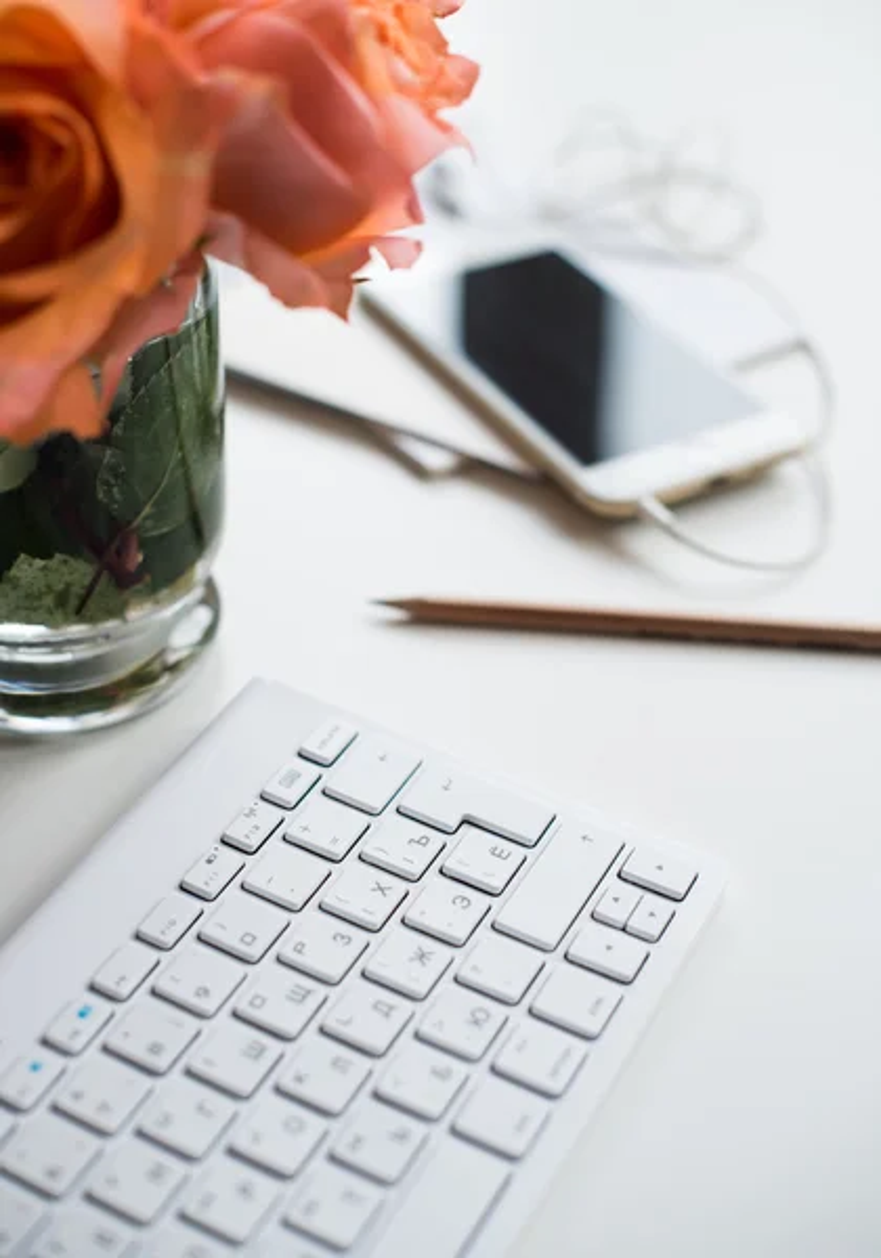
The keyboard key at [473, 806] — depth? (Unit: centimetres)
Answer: Around 51.2 cm.
